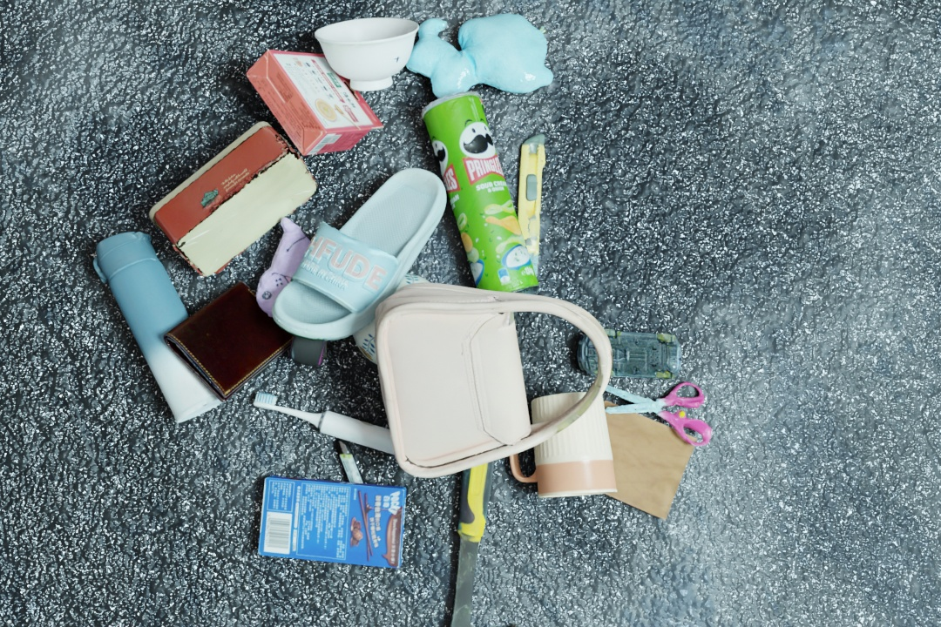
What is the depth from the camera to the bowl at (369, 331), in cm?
89.6
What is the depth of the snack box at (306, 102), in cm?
90.7
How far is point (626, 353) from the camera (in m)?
0.894
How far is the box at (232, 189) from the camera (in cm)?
88.2
